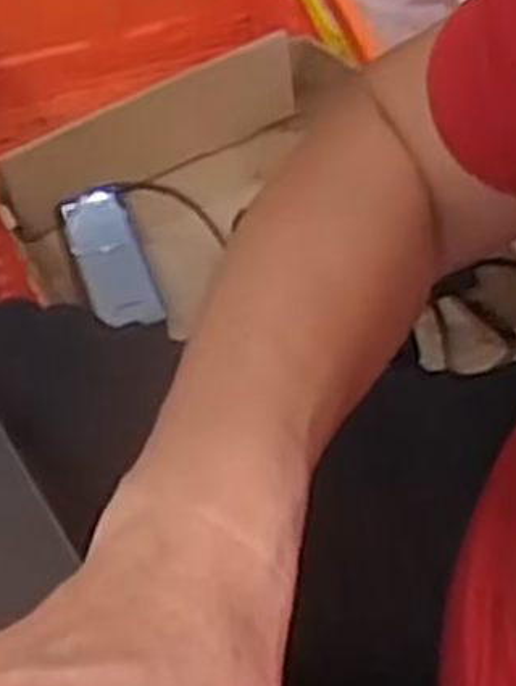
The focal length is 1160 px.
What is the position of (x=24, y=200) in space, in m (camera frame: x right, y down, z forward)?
(-0.183, -0.111, 0.908)

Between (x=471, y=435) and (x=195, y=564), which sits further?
(x=471, y=435)

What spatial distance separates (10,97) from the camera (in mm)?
1492

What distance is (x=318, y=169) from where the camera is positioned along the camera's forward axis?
0.39 m

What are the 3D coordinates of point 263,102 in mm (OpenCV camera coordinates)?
(4, -199, 981)

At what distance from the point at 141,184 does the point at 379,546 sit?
49.1 centimetres

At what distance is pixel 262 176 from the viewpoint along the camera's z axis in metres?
0.99

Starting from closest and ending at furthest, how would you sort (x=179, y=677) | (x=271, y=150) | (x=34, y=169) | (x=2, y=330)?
(x=179, y=677) < (x=2, y=330) < (x=34, y=169) < (x=271, y=150)

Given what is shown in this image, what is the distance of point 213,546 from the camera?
0.26m

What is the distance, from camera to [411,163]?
38.2 centimetres

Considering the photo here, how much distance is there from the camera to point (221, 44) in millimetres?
1541

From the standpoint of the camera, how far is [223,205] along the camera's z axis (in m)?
0.96

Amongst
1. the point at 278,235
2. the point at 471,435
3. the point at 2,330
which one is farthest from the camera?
the point at 471,435

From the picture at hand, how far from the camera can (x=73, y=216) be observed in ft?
2.93

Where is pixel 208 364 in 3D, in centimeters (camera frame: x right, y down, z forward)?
(-1.4, 0.6, 32.6)

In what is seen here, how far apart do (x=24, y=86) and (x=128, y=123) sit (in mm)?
619

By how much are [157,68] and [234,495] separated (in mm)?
1327

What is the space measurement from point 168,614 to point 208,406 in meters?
0.08

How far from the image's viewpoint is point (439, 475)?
54.1 centimetres

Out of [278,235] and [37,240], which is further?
[37,240]

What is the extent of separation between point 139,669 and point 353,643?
305mm

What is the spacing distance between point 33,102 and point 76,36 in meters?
0.11

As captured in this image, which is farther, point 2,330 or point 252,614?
point 2,330
